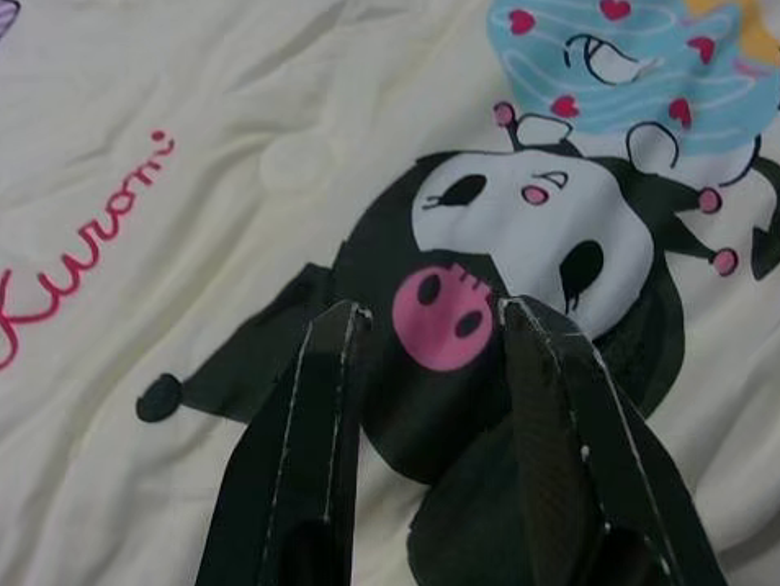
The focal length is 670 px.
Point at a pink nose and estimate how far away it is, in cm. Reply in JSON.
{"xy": [442, 313], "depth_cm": 24.6}
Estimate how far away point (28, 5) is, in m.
0.411
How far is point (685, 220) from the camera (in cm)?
25.7
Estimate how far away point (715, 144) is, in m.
0.268
